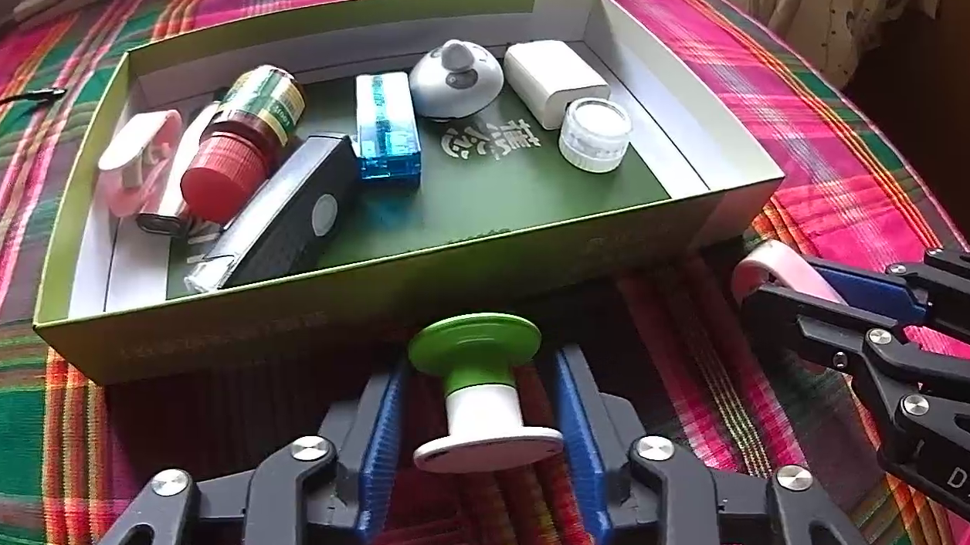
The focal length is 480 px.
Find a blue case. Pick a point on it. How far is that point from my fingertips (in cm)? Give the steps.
Where the fingertips would meet: pixel (476, 360), depth ≈ 13.1 cm
Blue case: pixel (386, 127), depth ≈ 16.5 cm
Ahead = object depth − fingertip depth = 16.5 − 13.1 = 3.4 cm
Right of the fingertips ≈ -3.2 cm
Down from the fingertips ≈ -7.3 cm
Straight-line distance = √(ahead² + right² + down²) = √(3.4² + (-3.2)² + (-7.3)²) = 8.7 cm
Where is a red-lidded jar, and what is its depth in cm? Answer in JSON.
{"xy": [239, 150], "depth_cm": 13.4}
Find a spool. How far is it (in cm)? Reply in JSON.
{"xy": [483, 406], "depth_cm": 9.9}
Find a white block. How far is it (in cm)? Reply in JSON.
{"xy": [552, 77], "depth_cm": 18.7}
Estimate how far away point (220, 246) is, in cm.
11.2
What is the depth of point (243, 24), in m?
0.180
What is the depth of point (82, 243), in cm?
11.4
